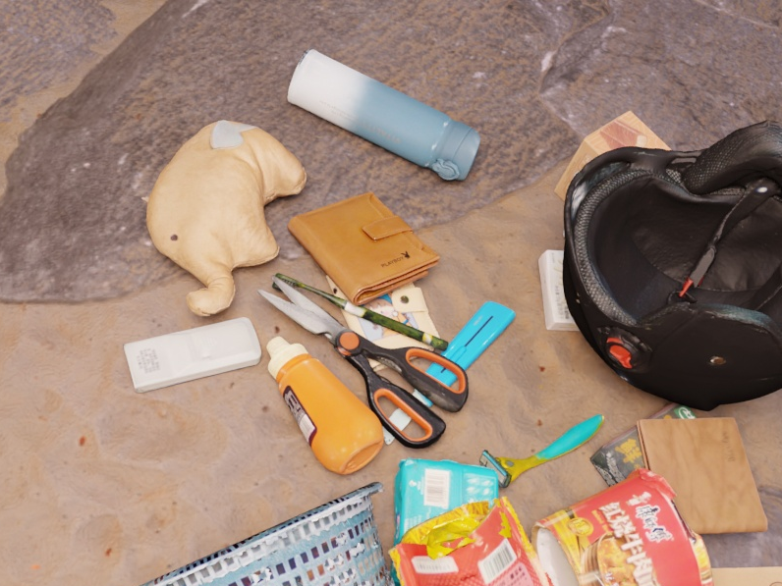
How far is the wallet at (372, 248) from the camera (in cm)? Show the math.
Opposite edges: (289, 224), (438, 259)
True size across the line of sight ≈ 15.7 cm
Apparent size = sqrt((438 - 289)^2 + (259 - 224)^2) = 153 px
Focal length ≈ 900 px
Distance = focal length * true size / apparent size = 900 * 15.7 / 153 = 92.4 cm
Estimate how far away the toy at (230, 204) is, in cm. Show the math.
Opposite edges: (306, 176), (186, 303)
True size across the line of sight ≈ 17.4 cm
Apparent size = sqrt((306 - 186)^2 + (303 - 176)^2) = 175 px
Distance = focal length * true size / apparent size = 900 * 17.4 / 175 = 89.5 cm
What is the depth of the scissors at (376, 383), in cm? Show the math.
Opposite edges: (259, 293), (460, 410)
True size across the line of sight ≈ 22.5 cm
Apparent size = sqrt((460 - 259)^2 + (410 - 293)^2) = 233 px
Distance = focal length * true size / apparent size = 900 * 22.5 / 233 = 86.9 cm
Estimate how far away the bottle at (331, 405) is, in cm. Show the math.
Opposite edges: (266, 346), (375, 456)
True size across the line of sight ≈ 14.5 cm
Apparent size = sqrt((375 - 266)^2 + (456 - 346)^2) = 155 px
Distance = focal length * true size / apparent size = 900 * 14.5 / 155 = 84.2 cm
